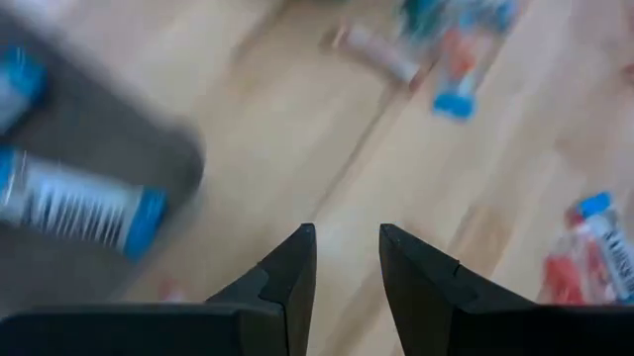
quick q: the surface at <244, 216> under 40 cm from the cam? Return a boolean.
true
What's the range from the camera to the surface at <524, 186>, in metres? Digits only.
0.269
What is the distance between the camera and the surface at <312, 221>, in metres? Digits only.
0.224
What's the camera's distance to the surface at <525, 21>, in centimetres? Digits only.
30.4
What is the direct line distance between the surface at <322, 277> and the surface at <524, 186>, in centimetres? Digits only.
18.9
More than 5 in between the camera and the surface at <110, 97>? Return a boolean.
true
